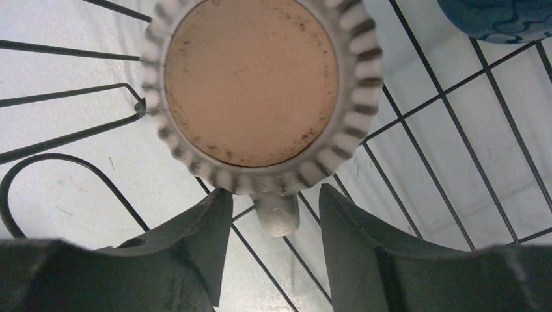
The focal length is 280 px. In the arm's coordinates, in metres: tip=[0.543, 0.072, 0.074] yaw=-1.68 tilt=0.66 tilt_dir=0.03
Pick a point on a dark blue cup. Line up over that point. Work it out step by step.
Dark blue cup: pixel (495, 21)
Where the gripper would land: (275, 187)
Offset right in the image ≈ 0.100 m
Offset up in the image ≈ 0.082 m
Image right, in the arm's axes = (cos(yaw), sin(yaw)) = (cos(-1.68), sin(-1.68)) = (-0.109, -0.994)
Image up, in the arm's axes = (-sin(yaw), cos(yaw)) = (0.994, -0.109)
Move = offset right × image right + offset up × image up = 0.100 × (-0.109, -0.994) + 0.082 × (0.994, -0.109) = (0.071, -0.108) m
New position = tip + move = (0.543, 0.072) + (0.071, -0.108) = (0.614, -0.036) m
Length of the move = √(0.071² + (-0.108)²) = 0.129 m
Lined up to begin with (within 0.02 m)? 0.129 ≥ 0.02, so no
